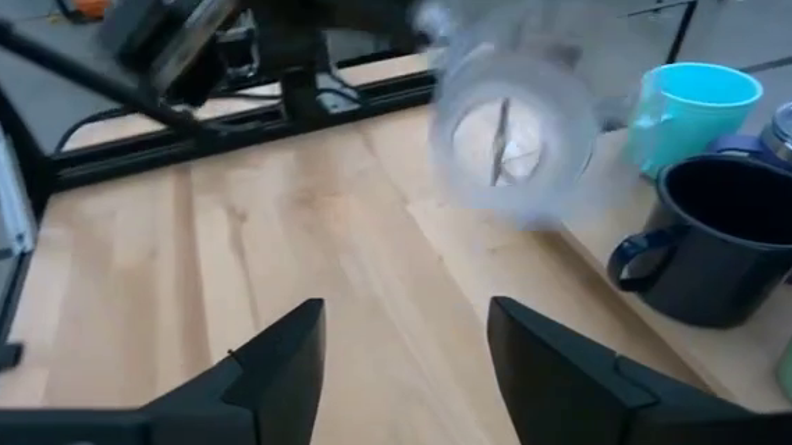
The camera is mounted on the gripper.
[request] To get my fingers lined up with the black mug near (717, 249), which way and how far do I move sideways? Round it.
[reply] 21 centimeters to the right
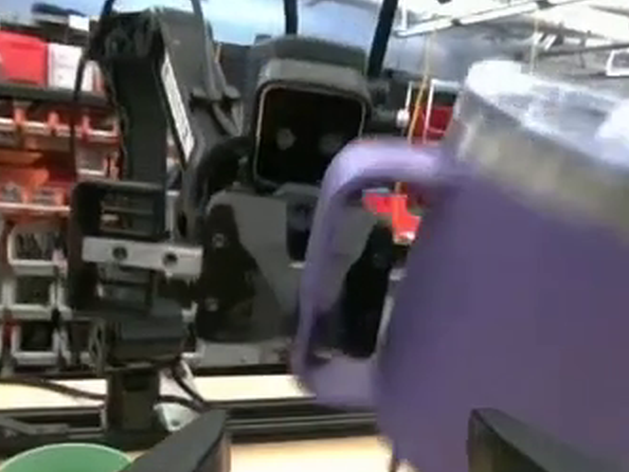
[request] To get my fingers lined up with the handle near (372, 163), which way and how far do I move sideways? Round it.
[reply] 1 centimeter to the right
